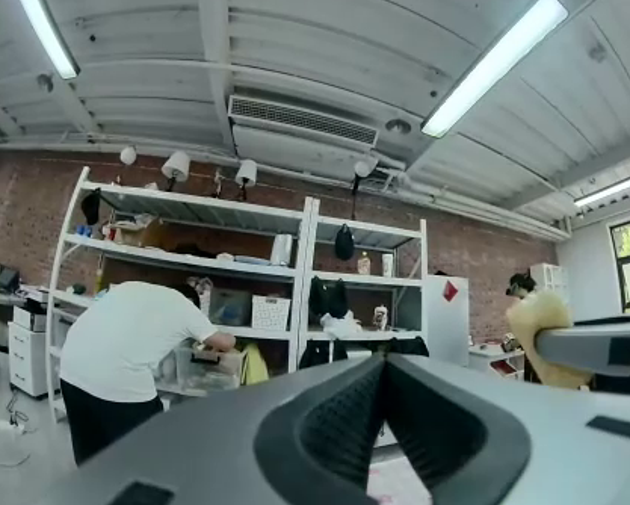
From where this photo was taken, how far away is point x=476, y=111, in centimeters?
Maybe 140.8 cm.
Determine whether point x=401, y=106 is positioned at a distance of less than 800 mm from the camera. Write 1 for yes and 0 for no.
0
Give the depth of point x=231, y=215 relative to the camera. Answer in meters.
About 1.814 m from the camera.
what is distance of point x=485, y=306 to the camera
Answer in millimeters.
It's roughly 2378 mm from the lens.
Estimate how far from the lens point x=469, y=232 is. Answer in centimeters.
Approximately 260.6 cm.
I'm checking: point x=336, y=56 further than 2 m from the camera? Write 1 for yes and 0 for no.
0
